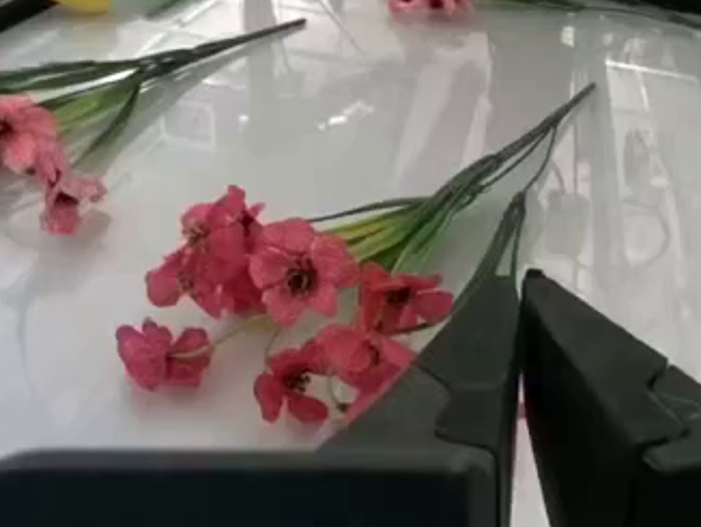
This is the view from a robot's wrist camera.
Taken left-right from the claw, the red blossom spray near x=269, y=295 is located 3 in left.
The red blossom spray near x=269, y=295 lies ahead of the gripper tips, along the gripper axis, by 5 in.
